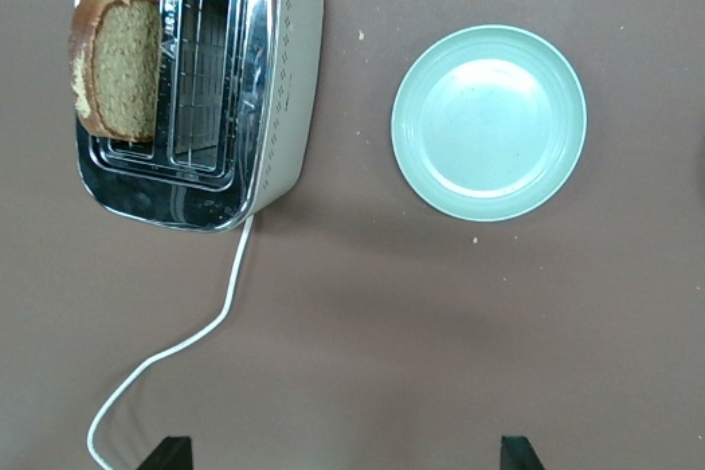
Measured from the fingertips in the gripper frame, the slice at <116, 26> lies 17.6 centimetres to the left, 20.1 centimetres up and 21.6 centimetres forward.
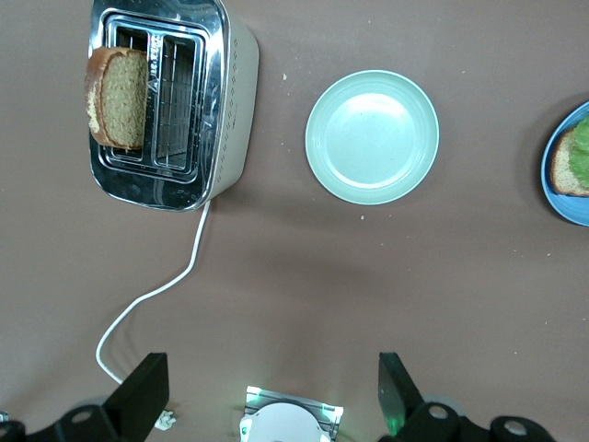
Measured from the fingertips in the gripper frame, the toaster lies 9.1 centimetres to the left, 22.5 centimetres up and 22.7 centimetres forward.
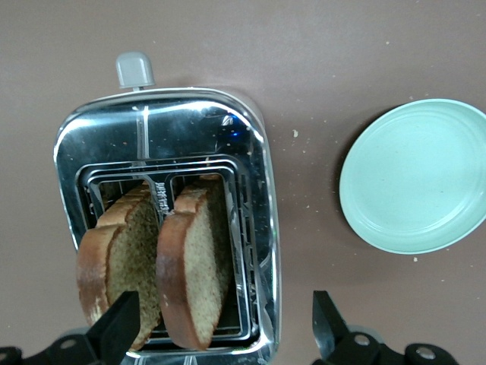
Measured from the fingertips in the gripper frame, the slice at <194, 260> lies 2.2 centimetres to the left, 1.2 centimetres up and 2.6 centimetres forward.
